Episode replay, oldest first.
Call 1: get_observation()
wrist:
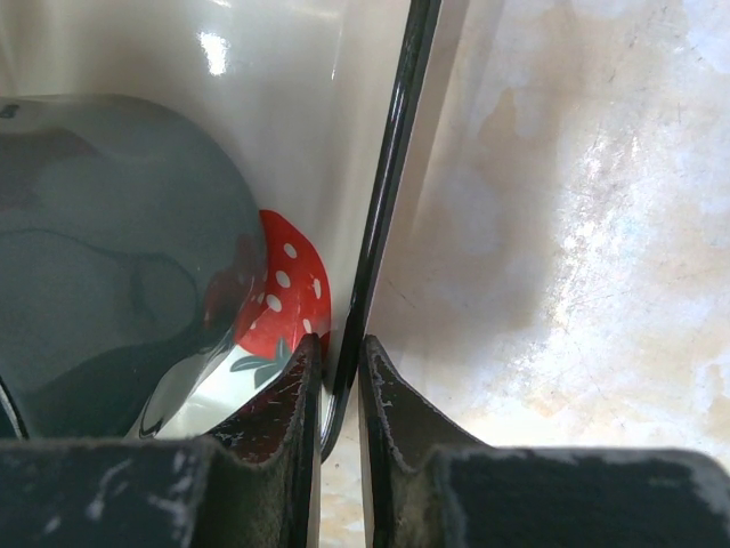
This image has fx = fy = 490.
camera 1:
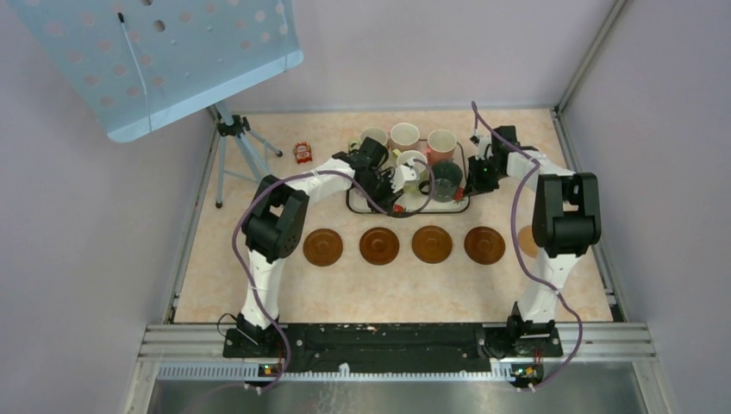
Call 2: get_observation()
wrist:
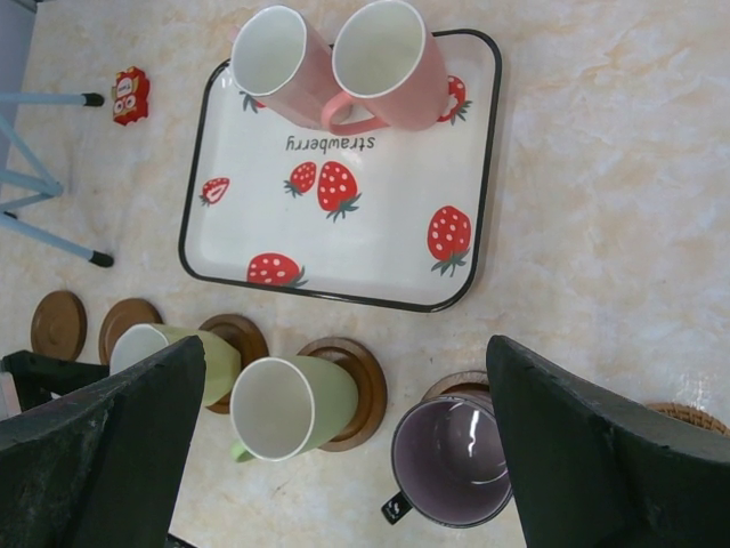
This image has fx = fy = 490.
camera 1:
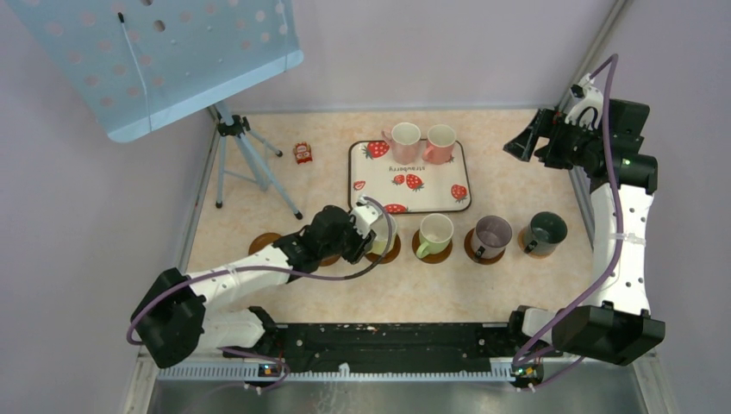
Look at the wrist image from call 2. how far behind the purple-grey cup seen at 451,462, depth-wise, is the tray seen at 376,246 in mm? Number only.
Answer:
71
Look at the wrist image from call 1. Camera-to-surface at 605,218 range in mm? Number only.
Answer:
122
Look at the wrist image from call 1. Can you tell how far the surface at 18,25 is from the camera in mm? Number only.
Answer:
143
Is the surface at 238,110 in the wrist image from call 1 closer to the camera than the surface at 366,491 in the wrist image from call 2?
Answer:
yes
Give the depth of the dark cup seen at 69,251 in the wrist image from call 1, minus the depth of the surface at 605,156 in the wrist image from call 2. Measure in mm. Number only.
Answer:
-326
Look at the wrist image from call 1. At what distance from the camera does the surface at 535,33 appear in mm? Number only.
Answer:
110
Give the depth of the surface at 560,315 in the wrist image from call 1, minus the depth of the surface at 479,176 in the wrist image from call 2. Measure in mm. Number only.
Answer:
-317
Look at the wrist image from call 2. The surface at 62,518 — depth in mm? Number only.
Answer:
74
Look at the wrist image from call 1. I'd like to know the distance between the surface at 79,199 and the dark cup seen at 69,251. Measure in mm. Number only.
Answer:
12
